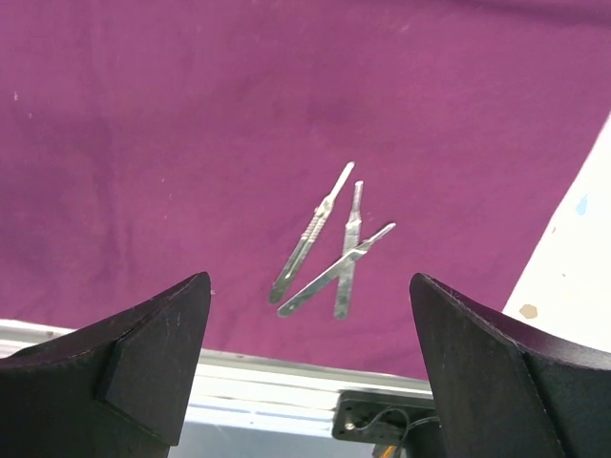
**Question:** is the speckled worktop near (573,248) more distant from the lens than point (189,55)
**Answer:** Yep.

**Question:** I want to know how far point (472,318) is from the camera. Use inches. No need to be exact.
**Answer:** Roughly 4 inches.

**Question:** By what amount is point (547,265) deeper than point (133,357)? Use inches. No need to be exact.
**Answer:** Roughly 8 inches.

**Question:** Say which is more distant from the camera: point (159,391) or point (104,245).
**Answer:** Point (104,245).

